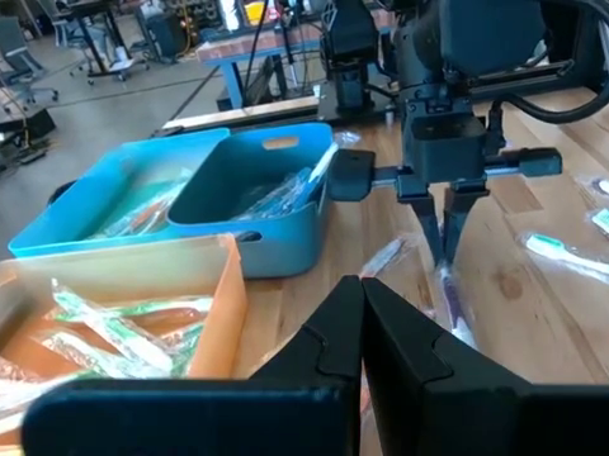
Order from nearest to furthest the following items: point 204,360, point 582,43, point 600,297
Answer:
1. point 204,360
2. point 600,297
3. point 582,43

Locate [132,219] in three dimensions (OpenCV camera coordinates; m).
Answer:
(-0.220, -0.010, 0.534)

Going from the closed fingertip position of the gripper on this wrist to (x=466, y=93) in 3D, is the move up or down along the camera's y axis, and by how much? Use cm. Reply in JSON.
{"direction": "up", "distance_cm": 12.4}

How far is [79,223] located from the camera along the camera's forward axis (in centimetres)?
52.3

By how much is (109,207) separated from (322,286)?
36.0 centimetres

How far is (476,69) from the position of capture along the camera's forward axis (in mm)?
240

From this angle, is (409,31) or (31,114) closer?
(409,31)

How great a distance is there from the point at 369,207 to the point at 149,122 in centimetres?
371.0

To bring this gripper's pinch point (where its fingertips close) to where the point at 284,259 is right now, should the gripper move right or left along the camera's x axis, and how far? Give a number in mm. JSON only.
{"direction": "left", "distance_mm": 33}

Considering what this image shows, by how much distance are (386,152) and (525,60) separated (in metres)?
0.342

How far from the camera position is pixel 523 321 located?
302 millimetres

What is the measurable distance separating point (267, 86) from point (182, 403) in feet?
8.314

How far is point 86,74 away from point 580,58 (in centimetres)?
601.0

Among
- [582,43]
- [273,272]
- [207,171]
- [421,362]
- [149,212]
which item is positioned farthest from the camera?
[582,43]

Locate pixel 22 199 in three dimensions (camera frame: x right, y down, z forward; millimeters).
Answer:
(-1991, -200, 2964)

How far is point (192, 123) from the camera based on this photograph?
81.2 cm

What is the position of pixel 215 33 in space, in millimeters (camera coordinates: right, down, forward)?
(-385, -839, 1787)

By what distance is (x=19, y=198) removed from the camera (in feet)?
9.835

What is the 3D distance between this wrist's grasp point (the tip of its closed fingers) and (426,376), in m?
0.051

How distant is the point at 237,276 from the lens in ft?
1.150

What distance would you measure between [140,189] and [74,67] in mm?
5780

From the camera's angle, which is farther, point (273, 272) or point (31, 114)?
point (31, 114)

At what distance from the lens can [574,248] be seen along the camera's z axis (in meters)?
0.346

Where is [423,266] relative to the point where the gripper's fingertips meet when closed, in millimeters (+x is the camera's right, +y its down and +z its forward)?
(94, 16, 265)

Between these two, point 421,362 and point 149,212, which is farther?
point 149,212

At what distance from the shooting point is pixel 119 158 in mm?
622

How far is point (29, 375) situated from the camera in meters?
0.348
